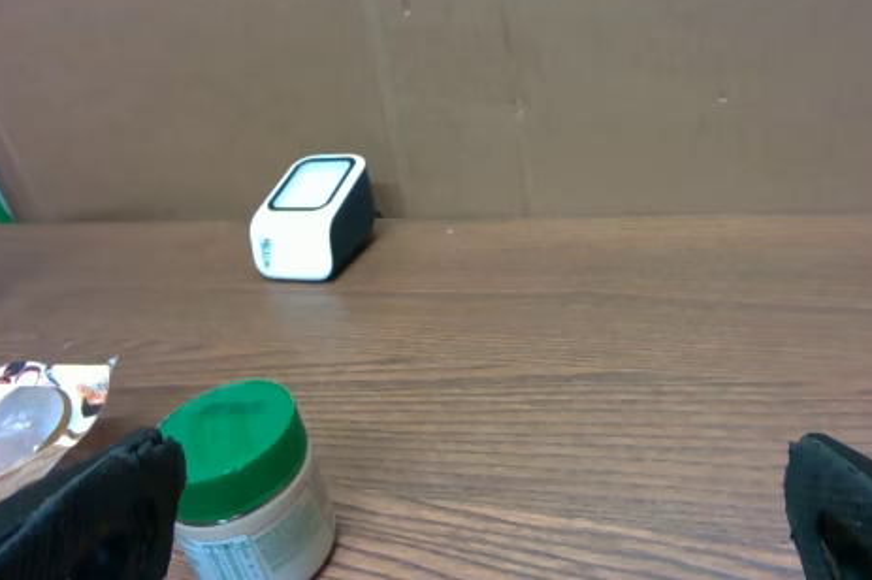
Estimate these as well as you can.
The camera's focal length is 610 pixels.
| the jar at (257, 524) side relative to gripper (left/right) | left |
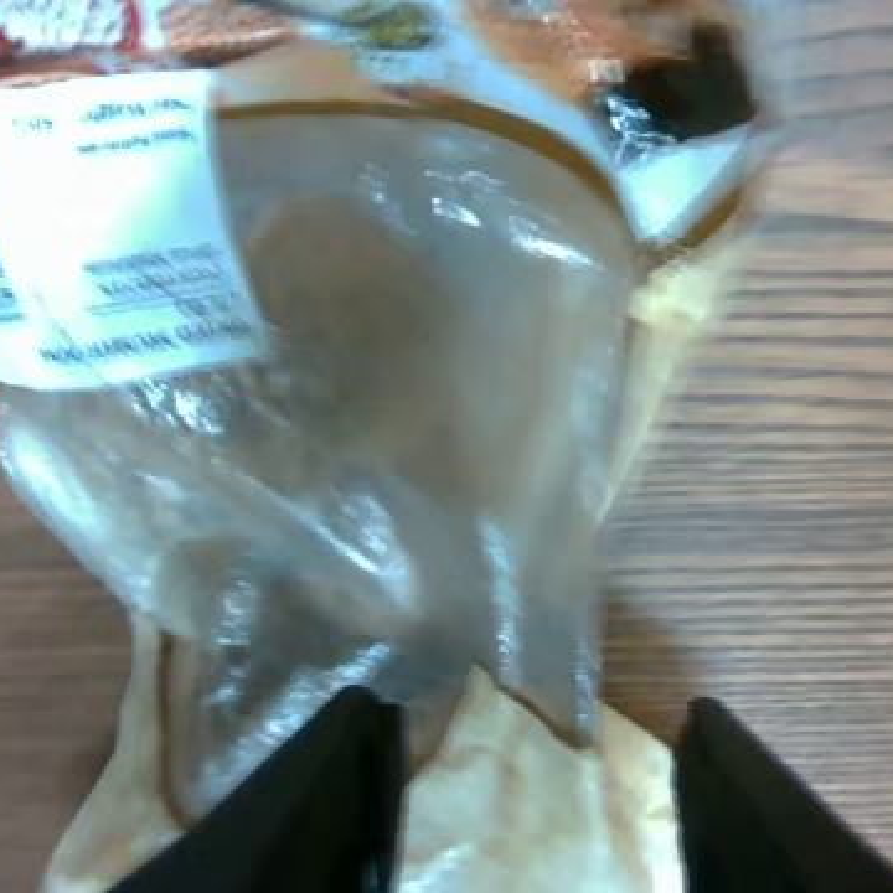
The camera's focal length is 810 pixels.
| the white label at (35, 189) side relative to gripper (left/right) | left |
